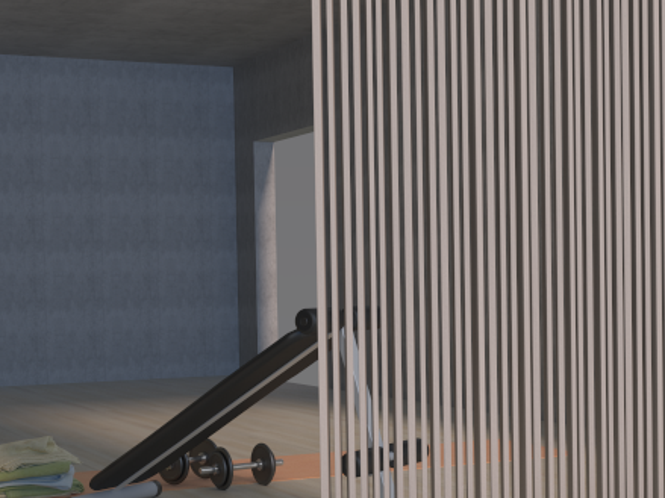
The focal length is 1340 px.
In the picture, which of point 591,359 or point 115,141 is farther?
point 115,141

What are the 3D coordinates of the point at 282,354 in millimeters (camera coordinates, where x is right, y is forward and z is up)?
(-165, 4424, -351)

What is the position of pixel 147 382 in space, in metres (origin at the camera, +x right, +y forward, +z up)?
(-1.57, 11.38, -1.13)

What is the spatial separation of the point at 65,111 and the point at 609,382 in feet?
29.6

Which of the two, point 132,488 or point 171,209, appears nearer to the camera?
point 132,488

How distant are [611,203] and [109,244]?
8848mm

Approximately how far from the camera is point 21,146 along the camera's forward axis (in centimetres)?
1134

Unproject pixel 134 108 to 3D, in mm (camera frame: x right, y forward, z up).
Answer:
(-1723, 11765, 1218)

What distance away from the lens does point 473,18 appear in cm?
298

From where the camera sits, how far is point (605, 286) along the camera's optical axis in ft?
10.3

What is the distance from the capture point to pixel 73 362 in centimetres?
1147

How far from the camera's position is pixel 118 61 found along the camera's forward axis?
11723 millimetres

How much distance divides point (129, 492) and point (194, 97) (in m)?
7.32

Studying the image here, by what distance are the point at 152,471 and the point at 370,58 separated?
2606 mm

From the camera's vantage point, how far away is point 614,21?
3136mm

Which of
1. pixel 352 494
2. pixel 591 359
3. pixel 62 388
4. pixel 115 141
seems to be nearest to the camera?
pixel 352 494

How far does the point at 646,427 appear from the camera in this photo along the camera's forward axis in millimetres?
3157

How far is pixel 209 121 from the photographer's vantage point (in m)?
12.1

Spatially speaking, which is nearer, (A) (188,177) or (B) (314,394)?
(B) (314,394)

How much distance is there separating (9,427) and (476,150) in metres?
5.57

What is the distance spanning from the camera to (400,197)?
929cm

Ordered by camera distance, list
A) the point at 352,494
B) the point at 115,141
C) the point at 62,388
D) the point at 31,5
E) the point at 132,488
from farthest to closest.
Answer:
1. the point at 115,141
2. the point at 62,388
3. the point at 31,5
4. the point at 132,488
5. the point at 352,494

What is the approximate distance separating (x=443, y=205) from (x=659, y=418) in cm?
77
